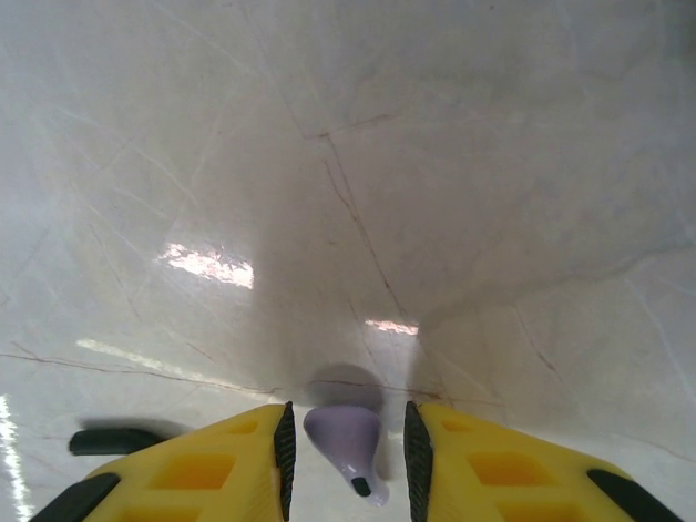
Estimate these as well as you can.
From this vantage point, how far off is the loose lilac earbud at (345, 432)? It's about 93mm away.
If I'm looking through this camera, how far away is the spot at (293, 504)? Roughly 116mm.
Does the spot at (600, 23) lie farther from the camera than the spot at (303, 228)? no
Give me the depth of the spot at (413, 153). Around 71mm.
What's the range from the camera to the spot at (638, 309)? Somewhere near 78mm.
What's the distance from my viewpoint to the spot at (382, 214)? The spot at (382, 214) sits about 76mm away.
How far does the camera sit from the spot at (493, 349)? Somewhere near 86mm.
